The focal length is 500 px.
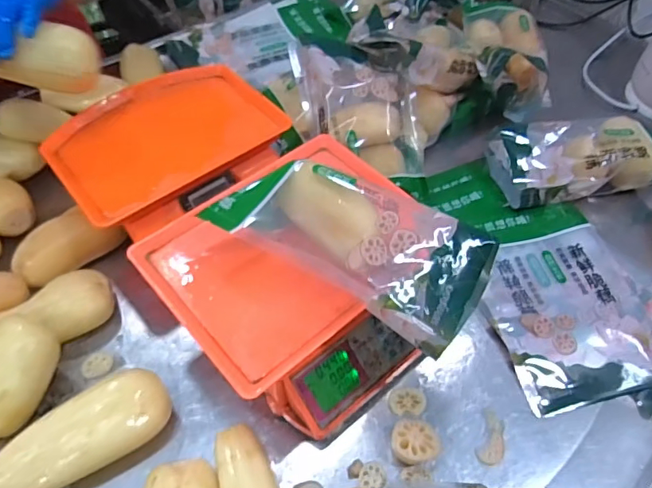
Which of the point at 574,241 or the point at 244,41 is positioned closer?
the point at 574,241

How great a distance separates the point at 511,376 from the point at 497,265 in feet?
0.508

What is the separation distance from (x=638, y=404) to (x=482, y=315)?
20.3cm

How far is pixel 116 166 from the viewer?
26.01 inches

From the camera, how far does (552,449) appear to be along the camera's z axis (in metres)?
0.548

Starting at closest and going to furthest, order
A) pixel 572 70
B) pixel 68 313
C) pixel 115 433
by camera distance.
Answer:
pixel 115 433, pixel 68 313, pixel 572 70

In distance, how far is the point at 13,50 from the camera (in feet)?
1.928

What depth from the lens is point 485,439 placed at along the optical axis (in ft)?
1.825

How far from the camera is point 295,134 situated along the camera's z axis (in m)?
0.787

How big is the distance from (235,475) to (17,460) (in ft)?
0.689

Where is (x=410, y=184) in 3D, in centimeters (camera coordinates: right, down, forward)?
(12.3, -8.5, 71.3)

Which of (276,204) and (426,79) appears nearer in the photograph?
(276,204)

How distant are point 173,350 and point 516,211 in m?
0.501

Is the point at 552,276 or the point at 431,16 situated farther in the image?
the point at 431,16

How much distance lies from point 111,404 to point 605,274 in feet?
2.029

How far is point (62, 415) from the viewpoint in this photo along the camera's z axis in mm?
516

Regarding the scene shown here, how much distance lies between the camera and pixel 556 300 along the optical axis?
0.629 m

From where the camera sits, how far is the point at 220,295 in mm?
544

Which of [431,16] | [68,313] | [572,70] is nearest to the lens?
[68,313]

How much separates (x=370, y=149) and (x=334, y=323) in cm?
29.1

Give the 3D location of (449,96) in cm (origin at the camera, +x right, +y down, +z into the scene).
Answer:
(19.4, -23.1, 77.0)

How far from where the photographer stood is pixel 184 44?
0.936 meters

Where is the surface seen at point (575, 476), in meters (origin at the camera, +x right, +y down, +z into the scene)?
(0.274, 0.255, 0.533)
